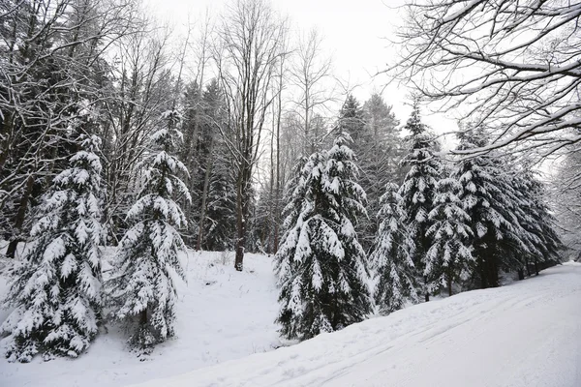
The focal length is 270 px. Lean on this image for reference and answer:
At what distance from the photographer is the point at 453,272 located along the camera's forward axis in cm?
1362

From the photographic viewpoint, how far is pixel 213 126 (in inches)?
710

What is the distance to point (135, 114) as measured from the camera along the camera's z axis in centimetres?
1247

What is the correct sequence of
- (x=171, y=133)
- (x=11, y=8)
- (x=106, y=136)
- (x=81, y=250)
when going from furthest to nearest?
(x=106, y=136) → (x=171, y=133) → (x=81, y=250) → (x=11, y=8)

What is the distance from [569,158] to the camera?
6773 mm

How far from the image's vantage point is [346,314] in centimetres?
823

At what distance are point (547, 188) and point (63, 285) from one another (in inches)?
479

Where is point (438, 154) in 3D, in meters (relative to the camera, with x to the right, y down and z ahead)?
(2.29, -0.61, 4.26)

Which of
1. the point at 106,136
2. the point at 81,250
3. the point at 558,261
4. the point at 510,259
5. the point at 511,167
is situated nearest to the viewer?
the point at 511,167

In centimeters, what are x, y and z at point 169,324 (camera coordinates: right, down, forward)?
(-354, 386, 807)

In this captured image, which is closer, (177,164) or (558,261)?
(177,164)

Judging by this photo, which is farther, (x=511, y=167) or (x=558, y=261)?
(x=558, y=261)

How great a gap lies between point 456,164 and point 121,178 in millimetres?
12802

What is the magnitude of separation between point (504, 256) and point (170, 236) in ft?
61.5

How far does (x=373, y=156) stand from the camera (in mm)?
23500

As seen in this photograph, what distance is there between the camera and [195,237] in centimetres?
2602

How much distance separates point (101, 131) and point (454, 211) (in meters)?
18.5

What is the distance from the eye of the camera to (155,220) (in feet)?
28.5

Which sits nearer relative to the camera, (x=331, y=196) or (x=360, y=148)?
(x=331, y=196)

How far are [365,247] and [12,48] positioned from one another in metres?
22.7

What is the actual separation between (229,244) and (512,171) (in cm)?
2244

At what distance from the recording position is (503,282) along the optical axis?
2036 centimetres

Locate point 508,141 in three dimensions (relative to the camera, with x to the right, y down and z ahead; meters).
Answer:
(2.79, -0.66, 3.51)
